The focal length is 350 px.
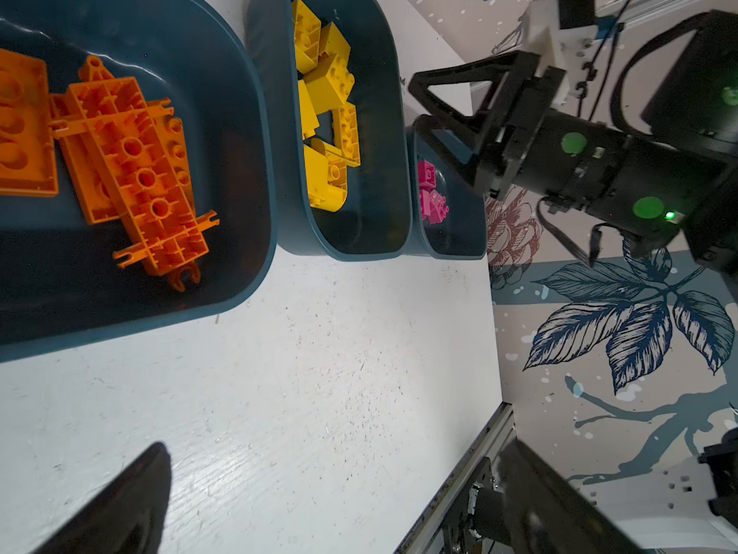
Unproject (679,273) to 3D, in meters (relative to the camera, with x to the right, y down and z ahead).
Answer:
(0.541, -0.009, 0.676)

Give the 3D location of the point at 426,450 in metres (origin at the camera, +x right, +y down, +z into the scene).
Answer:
(0.075, 0.220, 0.505)

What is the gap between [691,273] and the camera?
66.7cm

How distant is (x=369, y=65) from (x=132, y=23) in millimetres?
250

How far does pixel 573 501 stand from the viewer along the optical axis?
0.254 ft

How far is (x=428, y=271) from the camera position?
551mm

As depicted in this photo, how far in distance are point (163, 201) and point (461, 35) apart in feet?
2.376

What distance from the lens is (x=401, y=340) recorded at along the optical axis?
0.469m

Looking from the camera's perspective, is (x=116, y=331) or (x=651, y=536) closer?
(x=116, y=331)

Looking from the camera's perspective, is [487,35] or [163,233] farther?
[487,35]

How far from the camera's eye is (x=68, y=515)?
0.572ft

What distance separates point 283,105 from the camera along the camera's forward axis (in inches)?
9.23

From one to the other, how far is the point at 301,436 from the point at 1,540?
19.5 centimetres

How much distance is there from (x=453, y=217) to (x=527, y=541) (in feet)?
1.794

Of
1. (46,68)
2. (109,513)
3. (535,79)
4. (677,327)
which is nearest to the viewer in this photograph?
(109,513)

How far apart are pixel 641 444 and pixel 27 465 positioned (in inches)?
35.80

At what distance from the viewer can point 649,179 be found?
245 mm

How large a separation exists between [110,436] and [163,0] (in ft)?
0.743

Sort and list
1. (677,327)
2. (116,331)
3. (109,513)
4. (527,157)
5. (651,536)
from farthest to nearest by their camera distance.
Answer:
(677,327) → (651,536) → (527,157) → (116,331) → (109,513)

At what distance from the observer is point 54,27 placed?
6.48 inches

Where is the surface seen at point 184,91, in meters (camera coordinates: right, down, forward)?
(-0.127, -0.119, 0.222)

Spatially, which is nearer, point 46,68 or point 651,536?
point 46,68

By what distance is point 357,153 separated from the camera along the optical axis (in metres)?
0.378
